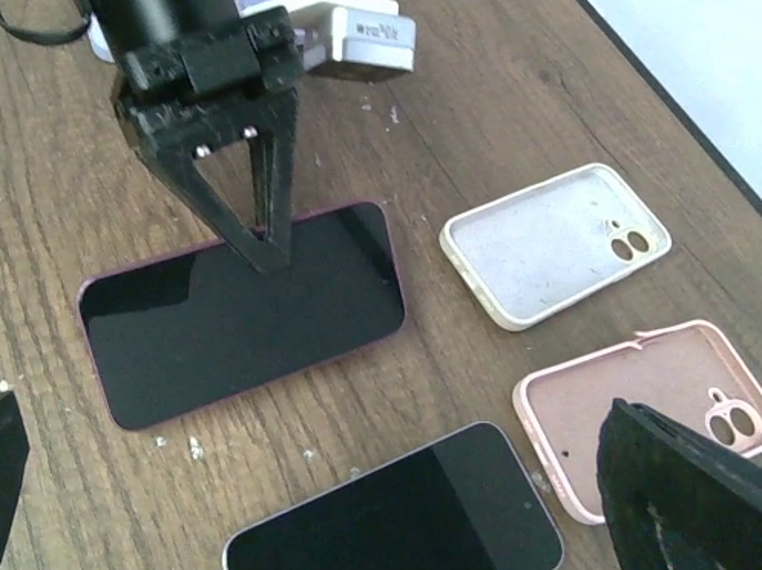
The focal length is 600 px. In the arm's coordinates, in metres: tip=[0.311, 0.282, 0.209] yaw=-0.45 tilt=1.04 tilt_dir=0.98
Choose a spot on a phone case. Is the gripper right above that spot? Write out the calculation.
Phone case: pixel (538, 248)
Going straight down, the gripper lands at: (209, 551)
Gap right in the image ≈ 0.183 m
Gap up in the image ≈ 0.168 m
Image right, in the arm's axes = (cos(yaw), sin(yaw)) = (cos(-0.45), sin(-0.45)) = (0.900, -0.435)
Image up, in the arm's axes = (-sin(yaw), cos(yaw)) = (0.435, 0.900)
Move = gap right × image right + gap up × image up = 0.183 × (0.900, -0.435) + 0.168 × (0.435, 0.900) = (0.238, 0.072) m
New position = tip + move = (0.311, 0.282) + (0.238, 0.072) = (0.549, 0.354) m
Distance to move = √(0.238² + 0.072²) = 0.249 m
Lined up (within 0.02 m)? 0.249 ≥ 0.02, so no
